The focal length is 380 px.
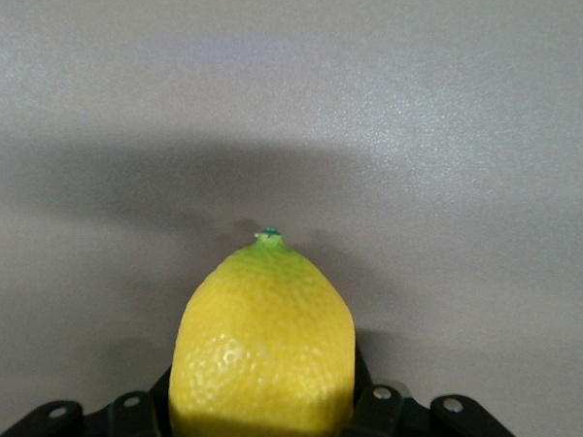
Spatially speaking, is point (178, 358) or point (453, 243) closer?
point (178, 358)

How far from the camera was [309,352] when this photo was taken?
0.332 ft

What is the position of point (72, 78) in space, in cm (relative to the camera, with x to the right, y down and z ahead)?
(-8.1, -5.2, 13.9)

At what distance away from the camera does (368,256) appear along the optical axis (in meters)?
0.15

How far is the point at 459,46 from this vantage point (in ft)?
0.43

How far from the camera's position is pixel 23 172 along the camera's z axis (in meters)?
0.14

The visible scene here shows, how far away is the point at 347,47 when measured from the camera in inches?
5.26

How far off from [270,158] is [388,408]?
9.1 cm

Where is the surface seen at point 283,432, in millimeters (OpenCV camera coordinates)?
(-2, 55, 96)

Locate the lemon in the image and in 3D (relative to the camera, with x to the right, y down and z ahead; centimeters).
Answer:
(264,349), at (-0.7, 3.4, 9.9)

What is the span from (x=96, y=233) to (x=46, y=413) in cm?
6.6

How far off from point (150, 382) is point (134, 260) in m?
0.05

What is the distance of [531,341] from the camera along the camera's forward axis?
0.15m

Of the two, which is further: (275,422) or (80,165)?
(80,165)

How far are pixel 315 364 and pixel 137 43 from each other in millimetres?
125

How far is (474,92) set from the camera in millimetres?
135

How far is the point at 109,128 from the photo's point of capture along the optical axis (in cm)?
14.1

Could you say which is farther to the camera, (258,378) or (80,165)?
(80,165)
